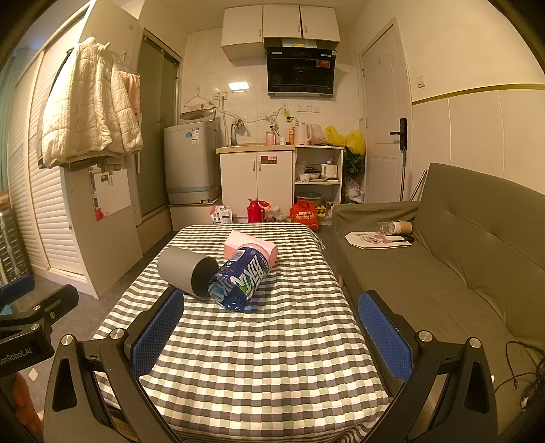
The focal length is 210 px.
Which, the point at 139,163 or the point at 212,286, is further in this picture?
the point at 139,163

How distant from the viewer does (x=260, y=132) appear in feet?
7.165

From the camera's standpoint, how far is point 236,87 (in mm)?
2005

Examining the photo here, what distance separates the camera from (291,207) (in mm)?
2044

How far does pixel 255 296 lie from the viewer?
33.8 cm

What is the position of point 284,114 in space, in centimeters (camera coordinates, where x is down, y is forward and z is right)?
(-128.4, 210.6, 12.9)

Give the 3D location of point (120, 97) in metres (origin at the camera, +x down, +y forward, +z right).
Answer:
(-0.770, 0.800, -0.891)

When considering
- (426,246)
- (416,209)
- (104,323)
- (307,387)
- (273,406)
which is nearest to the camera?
(273,406)

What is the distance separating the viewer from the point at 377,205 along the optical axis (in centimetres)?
111.9

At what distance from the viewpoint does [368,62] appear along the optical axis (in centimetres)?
154.9

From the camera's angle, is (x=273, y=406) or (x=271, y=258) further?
(x=271, y=258)

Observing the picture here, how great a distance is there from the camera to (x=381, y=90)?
1.459m

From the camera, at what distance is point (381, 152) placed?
1.680 m

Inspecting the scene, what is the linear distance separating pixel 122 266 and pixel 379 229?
1.722 meters

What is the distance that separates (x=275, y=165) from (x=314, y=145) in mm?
462

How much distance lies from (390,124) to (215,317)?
6.184 feet

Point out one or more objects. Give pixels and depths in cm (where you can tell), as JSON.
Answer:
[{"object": "grey sofa", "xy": [443, 266], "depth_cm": 72.0}, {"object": "pink box", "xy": [238, 240]}, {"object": "cup", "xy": [186, 269], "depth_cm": 31.0}, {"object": "bottle", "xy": [240, 281], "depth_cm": 28.0}]

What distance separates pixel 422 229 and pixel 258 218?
1.231 m
